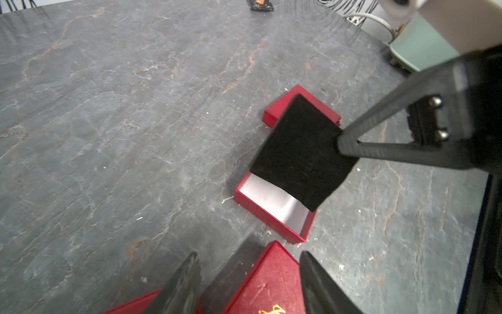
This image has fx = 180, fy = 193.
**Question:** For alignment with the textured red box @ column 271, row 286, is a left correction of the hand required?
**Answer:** no

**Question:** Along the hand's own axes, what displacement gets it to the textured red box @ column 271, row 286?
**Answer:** 17 mm to the right, 61 mm down, 20 mm forward

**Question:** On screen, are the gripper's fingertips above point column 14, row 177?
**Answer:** no

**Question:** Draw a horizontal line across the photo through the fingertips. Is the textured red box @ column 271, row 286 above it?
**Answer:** no

